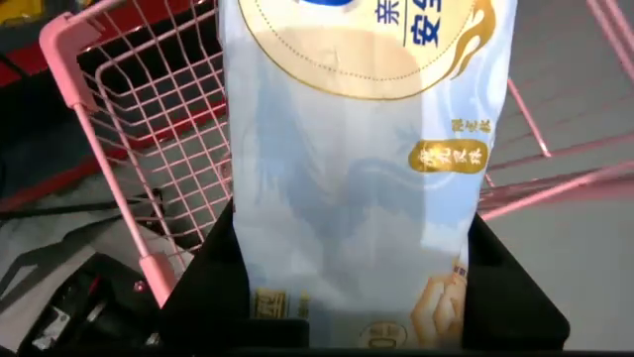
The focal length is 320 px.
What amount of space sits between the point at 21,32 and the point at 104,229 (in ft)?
1.374

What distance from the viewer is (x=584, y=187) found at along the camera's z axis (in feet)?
0.916

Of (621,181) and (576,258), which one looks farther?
(576,258)

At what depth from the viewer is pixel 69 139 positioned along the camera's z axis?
37.11 inches

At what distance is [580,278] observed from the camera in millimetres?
935

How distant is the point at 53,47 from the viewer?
11.94 inches

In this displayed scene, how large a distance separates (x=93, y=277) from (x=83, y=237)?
94mm

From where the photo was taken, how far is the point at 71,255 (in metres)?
0.748

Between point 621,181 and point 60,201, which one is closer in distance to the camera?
point 621,181

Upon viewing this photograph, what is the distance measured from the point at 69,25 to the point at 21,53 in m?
0.344

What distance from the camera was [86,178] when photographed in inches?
39.87

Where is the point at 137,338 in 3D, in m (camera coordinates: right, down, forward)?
(-0.404, 0.366, 0.769)

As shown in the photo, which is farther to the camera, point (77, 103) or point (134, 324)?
point (134, 324)

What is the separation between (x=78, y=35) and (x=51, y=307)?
71.1 cm

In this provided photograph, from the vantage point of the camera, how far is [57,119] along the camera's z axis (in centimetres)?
93.6

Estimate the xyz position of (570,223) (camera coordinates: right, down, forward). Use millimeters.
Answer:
(748, 120, 934)

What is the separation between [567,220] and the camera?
3.065 feet

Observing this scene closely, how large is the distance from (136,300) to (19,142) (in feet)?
1.961

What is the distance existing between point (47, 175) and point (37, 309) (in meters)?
0.390

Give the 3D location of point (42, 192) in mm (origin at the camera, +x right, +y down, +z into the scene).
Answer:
(-792, 32, 975)

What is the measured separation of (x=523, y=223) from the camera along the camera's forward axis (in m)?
0.922
